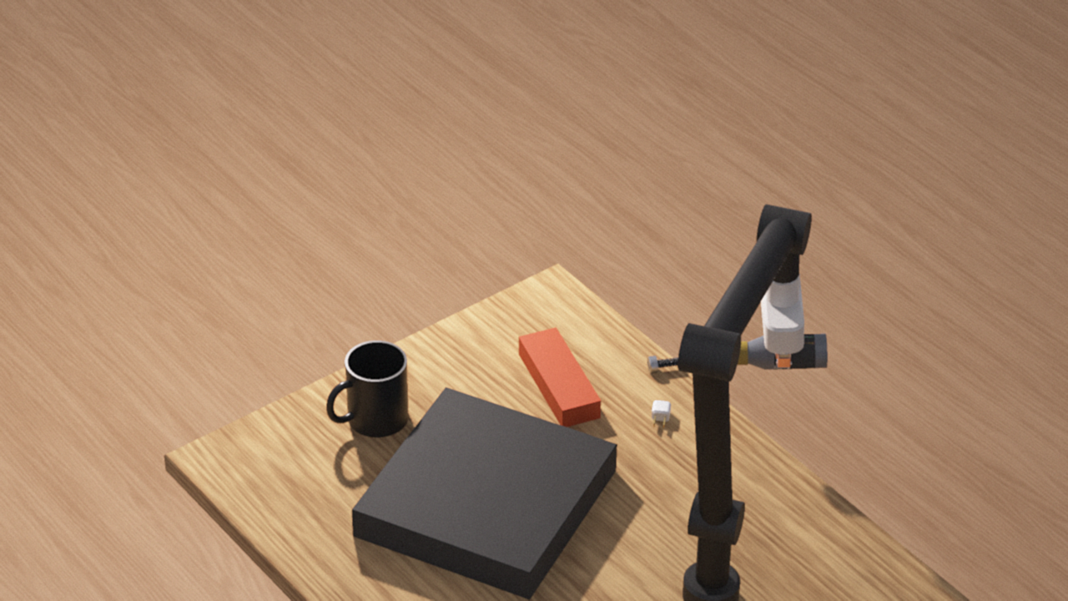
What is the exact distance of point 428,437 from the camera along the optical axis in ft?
11.048

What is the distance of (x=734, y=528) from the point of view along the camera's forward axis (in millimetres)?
3109

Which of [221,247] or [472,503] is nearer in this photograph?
[472,503]

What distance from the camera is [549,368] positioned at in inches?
137.55

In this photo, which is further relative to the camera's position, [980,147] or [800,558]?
[980,147]

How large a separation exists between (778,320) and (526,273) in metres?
1.529

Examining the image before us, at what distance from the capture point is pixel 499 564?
10.517ft

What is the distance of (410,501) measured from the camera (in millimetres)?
3280

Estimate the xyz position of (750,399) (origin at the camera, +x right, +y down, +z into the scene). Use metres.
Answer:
(0.366, 0.167, 4.539)

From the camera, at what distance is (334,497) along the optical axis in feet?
10.998

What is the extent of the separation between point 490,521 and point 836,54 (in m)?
2.292

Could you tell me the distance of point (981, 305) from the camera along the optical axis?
15.529 feet

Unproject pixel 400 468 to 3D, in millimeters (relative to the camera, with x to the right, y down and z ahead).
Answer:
(-166, 208, 3324)

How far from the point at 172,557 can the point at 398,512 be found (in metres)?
1.069

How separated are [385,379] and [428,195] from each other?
1609 mm

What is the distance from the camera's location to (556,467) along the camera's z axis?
3.328 m

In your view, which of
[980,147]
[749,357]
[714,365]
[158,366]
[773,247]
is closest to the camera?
[714,365]
